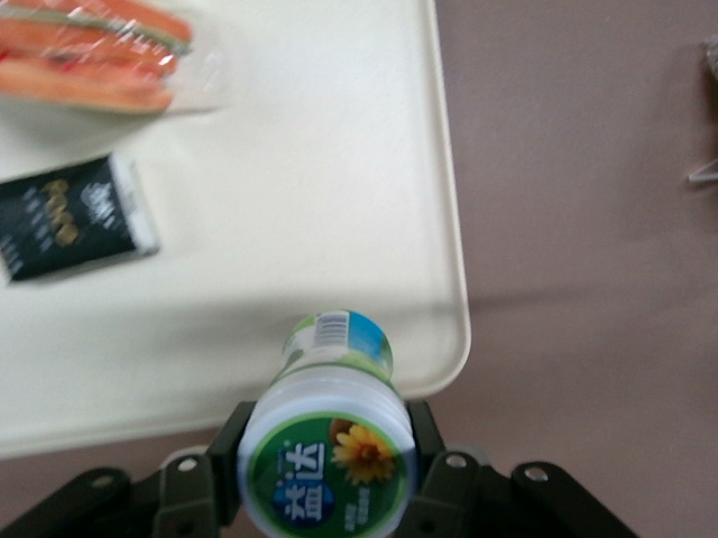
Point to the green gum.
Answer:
(328, 448)

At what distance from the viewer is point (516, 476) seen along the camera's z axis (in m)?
0.099

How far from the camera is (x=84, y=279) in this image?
10.18 inches

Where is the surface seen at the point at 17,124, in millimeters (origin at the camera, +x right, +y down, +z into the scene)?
(-201, -84, 249)

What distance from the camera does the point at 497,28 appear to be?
0.256 metres

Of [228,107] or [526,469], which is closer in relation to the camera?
[526,469]

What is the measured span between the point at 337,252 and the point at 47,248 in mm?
164

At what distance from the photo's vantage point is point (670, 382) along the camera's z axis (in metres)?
0.281

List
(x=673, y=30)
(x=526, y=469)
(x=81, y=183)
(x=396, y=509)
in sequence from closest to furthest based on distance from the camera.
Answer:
(x=526, y=469) → (x=396, y=509) → (x=81, y=183) → (x=673, y=30)

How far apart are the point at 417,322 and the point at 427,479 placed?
17.2 cm

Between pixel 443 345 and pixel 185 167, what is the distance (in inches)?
7.49

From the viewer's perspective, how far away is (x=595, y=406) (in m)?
0.280

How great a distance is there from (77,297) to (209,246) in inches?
3.38

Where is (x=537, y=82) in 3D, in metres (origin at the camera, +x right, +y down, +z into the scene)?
(0.105, -0.113, 0.259)

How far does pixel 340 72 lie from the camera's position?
0.832 feet

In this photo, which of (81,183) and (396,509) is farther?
(81,183)

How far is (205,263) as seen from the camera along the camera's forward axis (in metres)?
0.261

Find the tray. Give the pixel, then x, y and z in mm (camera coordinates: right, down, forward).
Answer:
[281,202], at (-50, -40, 259)

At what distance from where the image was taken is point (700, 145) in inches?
10.48
